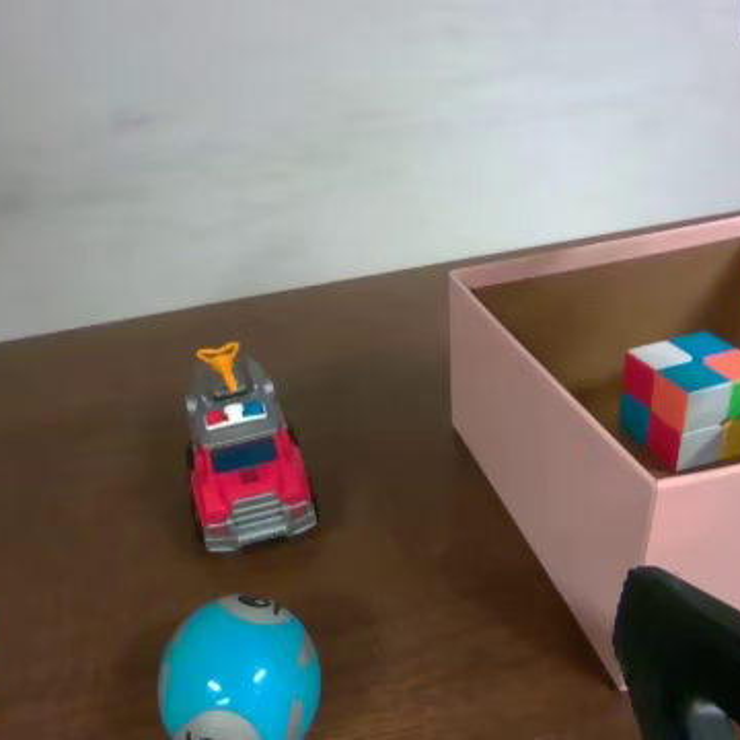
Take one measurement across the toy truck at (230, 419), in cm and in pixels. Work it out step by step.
Actual size ≈ 10.6 cm
Edges: (213, 351), (262, 540)
Size in the image = √((262 − 213)² + (540 − 351)²) = 195 px
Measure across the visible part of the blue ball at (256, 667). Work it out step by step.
Actual size ≈ 5.7 cm
Edges: (161, 667), (319, 667)
Size in the image = 319 − 161 = 158 px
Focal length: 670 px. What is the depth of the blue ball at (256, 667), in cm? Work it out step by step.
Depth = focal length × actual size / size in the image = 670 × 5.7 / 158 = 24.2 cm
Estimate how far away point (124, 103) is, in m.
0.542
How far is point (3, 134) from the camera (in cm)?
54.2
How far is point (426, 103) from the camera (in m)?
0.572
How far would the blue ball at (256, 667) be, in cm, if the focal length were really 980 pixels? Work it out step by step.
Depth = focal length × actual size / size in the image = 980 × 5.7 / 158 = 35.4 cm
